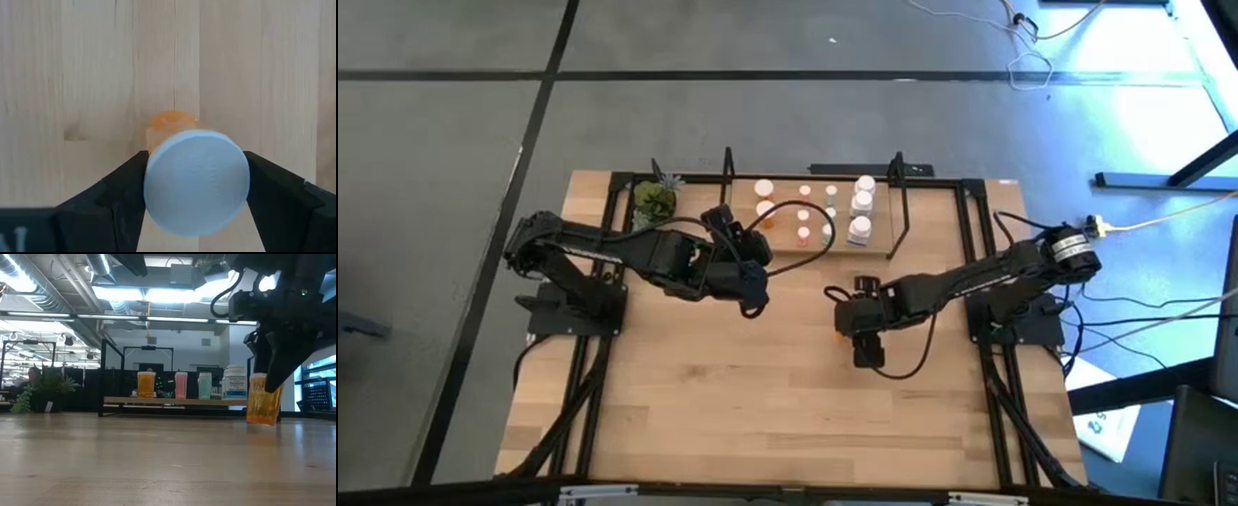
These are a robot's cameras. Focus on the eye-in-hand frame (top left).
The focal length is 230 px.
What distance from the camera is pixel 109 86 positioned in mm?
160

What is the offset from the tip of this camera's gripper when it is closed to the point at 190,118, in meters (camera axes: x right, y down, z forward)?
(0.002, -0.024, 0.054)

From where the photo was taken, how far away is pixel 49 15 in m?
0.155

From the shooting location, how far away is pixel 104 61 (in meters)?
0.159

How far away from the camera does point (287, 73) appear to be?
0.168 metres

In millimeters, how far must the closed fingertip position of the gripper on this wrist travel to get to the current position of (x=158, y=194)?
29

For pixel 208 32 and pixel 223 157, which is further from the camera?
pixel 208 32

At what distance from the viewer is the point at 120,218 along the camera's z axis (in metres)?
0.063

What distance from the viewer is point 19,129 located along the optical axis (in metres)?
0.158

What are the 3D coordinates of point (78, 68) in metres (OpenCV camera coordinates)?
(-0.061, -0.040, 0.158)

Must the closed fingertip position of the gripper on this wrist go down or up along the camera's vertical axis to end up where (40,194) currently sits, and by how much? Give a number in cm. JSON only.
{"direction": "down", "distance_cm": 2.9}

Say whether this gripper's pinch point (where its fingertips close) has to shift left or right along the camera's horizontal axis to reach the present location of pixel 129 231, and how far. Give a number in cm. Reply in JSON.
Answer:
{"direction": "left", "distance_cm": 2.6}

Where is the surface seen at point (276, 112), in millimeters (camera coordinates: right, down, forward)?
(82, -10, 169)

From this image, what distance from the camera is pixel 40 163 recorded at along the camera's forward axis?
0.526 ft

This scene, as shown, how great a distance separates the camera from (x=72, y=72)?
158 millimetres

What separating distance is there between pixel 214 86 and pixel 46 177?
135mm

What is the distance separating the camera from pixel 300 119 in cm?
17.1

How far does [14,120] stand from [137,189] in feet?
0.411

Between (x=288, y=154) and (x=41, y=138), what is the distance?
18.1cm

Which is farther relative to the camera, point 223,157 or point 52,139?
point 52,139

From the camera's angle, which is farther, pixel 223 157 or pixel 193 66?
pixel 193 66

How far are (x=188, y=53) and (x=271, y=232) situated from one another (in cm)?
12.4

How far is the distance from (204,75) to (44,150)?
0.407 feet

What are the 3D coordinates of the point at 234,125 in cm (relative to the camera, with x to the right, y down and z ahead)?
(5.0, -0.1, 16.8)

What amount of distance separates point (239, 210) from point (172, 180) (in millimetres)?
30
